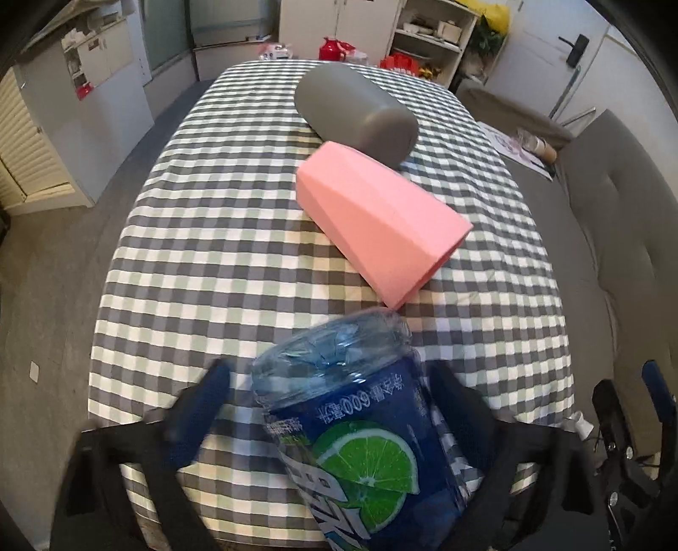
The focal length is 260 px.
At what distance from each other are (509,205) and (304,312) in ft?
0.781

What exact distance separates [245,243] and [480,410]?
159 millimetres

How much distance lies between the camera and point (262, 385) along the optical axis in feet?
0.279

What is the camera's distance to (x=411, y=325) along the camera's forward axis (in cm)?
15.5

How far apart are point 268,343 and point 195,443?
0.247ft

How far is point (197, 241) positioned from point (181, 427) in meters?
0.130

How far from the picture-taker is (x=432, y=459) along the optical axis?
0.234 feet

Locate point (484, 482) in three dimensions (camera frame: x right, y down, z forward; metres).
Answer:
(0.041, 0.050, 0.045)

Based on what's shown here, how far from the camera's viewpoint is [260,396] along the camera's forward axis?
0.281 ft

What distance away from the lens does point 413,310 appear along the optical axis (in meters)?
0.159

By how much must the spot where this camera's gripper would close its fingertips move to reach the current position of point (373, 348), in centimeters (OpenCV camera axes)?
(1.4, -1.6, -4.8)

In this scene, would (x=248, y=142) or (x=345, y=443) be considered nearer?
(x=345, y=443)

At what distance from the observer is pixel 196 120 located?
216 mm

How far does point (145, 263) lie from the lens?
0.491 ft

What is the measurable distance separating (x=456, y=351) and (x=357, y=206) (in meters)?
0.109

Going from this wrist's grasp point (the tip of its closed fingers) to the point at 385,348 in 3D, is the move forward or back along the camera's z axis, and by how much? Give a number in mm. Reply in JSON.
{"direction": "back", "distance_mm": 48}

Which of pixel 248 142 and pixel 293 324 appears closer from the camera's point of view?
pixel 293 324

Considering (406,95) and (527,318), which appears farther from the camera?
(406,95)

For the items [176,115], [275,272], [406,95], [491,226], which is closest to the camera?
[275,272]

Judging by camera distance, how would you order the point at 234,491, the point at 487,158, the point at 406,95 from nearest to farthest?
the point at 234,491 → the point at 487,158 → the point at 406,95

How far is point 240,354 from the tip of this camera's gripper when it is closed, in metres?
0.050

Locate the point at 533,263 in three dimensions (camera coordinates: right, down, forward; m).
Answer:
(0.190, -0.025, 0.188)

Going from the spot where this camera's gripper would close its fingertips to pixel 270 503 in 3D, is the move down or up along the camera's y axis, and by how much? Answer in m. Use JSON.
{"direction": "down", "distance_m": 0.082}

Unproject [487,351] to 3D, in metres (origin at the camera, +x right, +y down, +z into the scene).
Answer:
(0.109, 0.042, 0.153)

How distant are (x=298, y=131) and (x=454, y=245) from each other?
0.628 feet

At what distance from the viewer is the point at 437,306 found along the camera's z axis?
162mm

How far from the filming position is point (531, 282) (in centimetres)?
18.0
